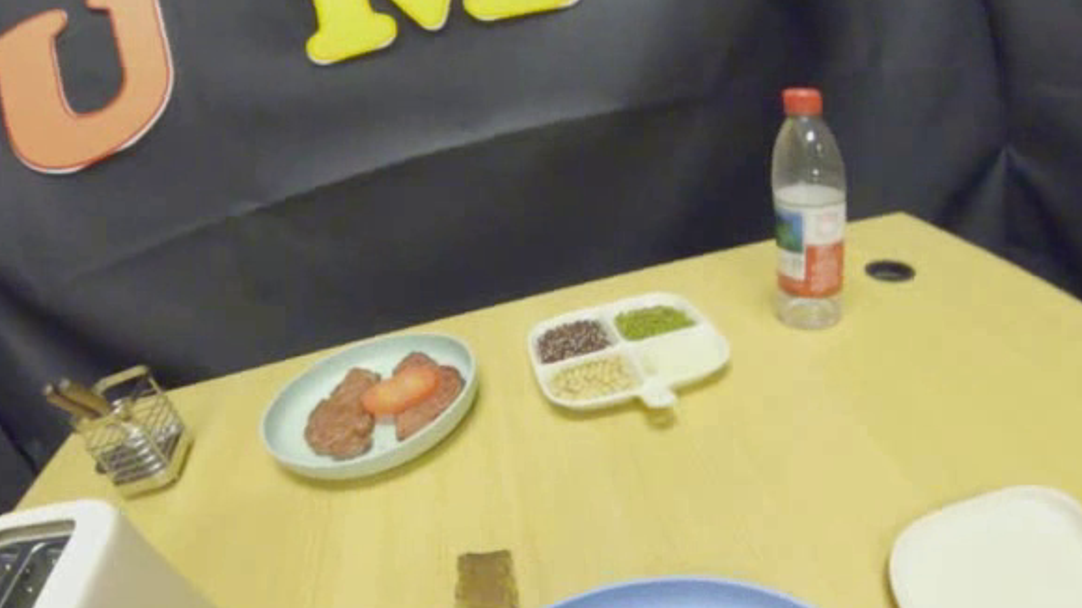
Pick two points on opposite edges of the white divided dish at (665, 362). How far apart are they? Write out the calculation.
Physical size ≈ 16.8 cm
Edge pixels: (536, 377), (723, 337)
Apparent size = √((723 − 536)² + (377 − 337)²) = 191 px
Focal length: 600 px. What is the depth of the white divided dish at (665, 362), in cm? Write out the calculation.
Depth = focal length × physical size / apparent size = 600 × 16.8 / 191 = 52.8 cm
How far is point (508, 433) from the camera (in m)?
0.469
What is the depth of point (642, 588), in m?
0.275
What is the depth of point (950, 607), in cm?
22.4
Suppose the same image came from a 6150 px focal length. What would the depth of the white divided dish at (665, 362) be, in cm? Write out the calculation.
Depth = focal length × physical size / apparent size = 6150 × 16.8 / 191 = 540.9 cm
